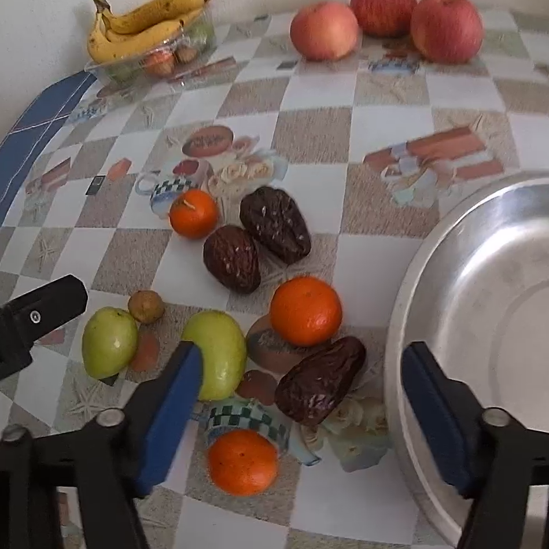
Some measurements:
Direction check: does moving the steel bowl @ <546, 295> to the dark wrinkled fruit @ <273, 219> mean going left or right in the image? left
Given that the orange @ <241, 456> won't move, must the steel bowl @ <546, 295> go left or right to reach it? left
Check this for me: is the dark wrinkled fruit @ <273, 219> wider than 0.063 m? no
